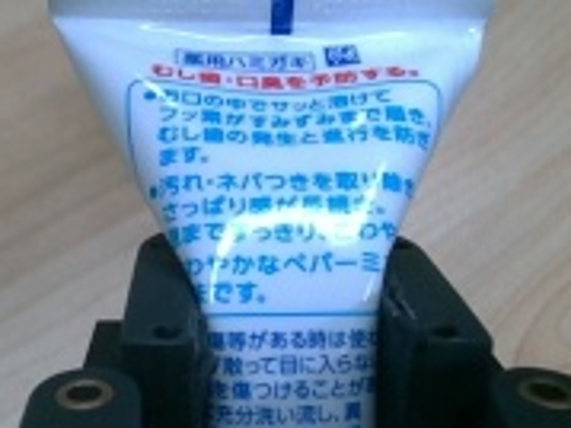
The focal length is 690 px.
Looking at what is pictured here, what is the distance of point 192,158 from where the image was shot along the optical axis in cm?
9.0

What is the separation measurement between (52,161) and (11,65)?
41 millimetres

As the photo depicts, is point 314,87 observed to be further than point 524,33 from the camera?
No

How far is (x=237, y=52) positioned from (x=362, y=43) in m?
0.016

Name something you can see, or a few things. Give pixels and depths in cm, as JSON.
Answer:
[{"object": "white toothpaste tube", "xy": [275, 164], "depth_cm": 9.0}]

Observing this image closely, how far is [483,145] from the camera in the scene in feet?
0.828

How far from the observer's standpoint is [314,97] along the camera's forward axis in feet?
0.301

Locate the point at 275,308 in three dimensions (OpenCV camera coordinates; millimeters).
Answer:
(-1, 12, 87)

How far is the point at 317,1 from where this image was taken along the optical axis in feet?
0.308

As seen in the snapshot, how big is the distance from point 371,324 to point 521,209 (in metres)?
0.169

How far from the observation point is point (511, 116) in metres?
0.261

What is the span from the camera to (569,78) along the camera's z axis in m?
0.275

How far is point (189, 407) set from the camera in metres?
0.076

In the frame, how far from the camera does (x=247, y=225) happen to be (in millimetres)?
88

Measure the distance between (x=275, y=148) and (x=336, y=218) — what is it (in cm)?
1.2

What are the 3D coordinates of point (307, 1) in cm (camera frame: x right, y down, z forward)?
(0.3, -2.8, 9.4)

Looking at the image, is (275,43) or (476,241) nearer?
(275,43)
